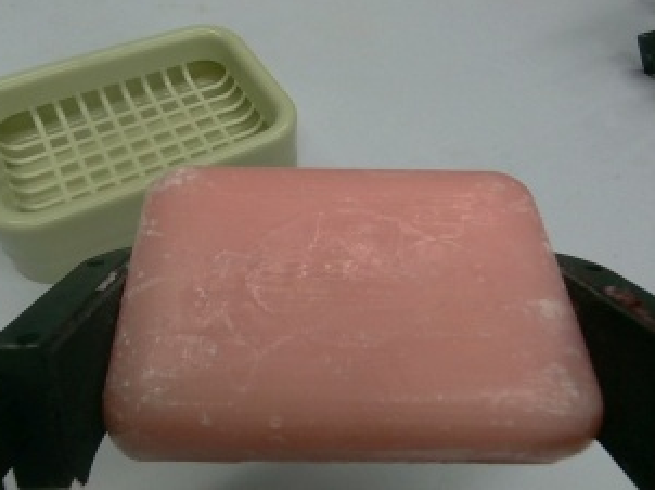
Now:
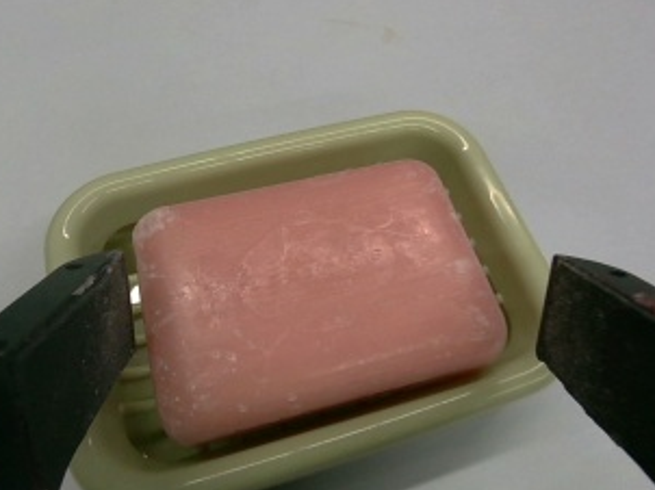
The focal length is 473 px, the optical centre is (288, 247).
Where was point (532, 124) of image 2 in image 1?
[303, 46]
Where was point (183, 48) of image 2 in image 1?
[52, 32]
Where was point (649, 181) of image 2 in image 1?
[381, 66]
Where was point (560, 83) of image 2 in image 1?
[321, 21]
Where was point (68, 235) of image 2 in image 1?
out of view
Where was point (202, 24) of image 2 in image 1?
[65, 17]
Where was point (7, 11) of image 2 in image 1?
out of view
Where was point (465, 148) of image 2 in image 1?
[230, 39]
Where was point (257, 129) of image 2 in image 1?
hidden
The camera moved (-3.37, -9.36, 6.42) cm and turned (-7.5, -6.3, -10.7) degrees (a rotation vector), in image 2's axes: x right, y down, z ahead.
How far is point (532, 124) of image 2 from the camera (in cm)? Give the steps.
Same point in image 1: (303, 46)
Lens distortion: small
Corrected for the turn = (303, 46) rotated by (7.5, 6.3, 10.7) degrees = (405, -23)
Disparity in y = -23 − 124 = -147 px
Pixels from centre = -23 − 247 = -270 px
Depth = (focal length × move down − pixels from centre × move ahead) / disparity = (473 × (-9.36) − (-270) × 6.42) / (-147) = (-4427.28 − (-1733.4)) / (-147) = -2693.88 / (-147) = 18.3 cm
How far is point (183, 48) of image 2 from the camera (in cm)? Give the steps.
Same point in image 1: (52, 32)
Lens distortion: small
Corrected for the turn = (52, 32) rotated by (7.5, 6.3, 10.7) degrees = (149, -74)
Disparity in y = -74 − 48 = -122 px
Pixels from centre = -74 − 247 = -321 px
Depth = (focal length × move down − pixels from centre × move ahead) / disparity = (473 × (-9.36) − (-321) × 6.42) / (-122) = (-4427.28 − (-2060.82)) / (-122) = -2366.46 / (-122) = 19.4 cm
